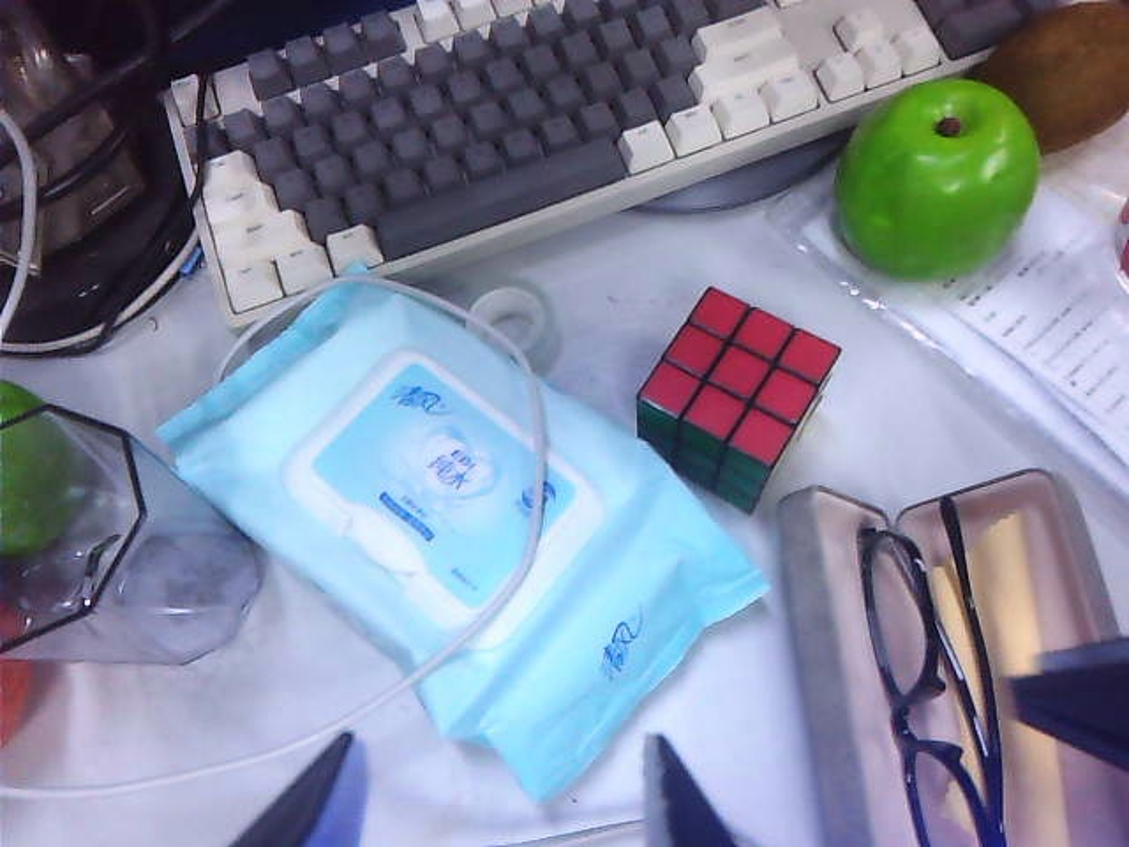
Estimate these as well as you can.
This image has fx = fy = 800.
If the light-blue tissue pack should be pushed away from the green apple, do the fingers go on its left or right side in the camera image?
right
If the centre marker had to be moved to sit on the green apple, should the marker go left or right?
right
